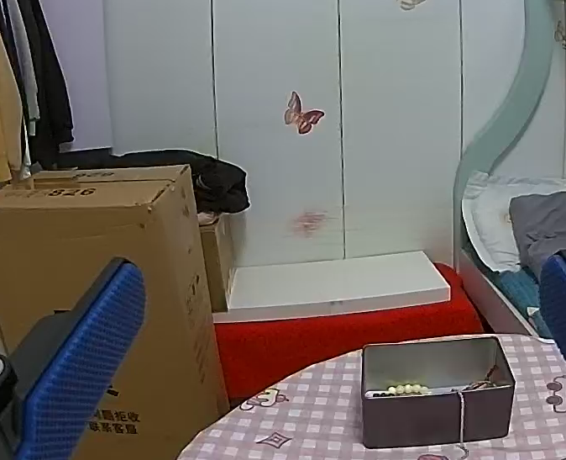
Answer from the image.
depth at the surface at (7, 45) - 115.4 cm
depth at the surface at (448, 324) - 140.9 cm
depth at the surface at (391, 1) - 145.5 cm
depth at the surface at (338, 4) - 146.2 cm
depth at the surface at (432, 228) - 169.5 cm
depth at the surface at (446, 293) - 142.5 cm
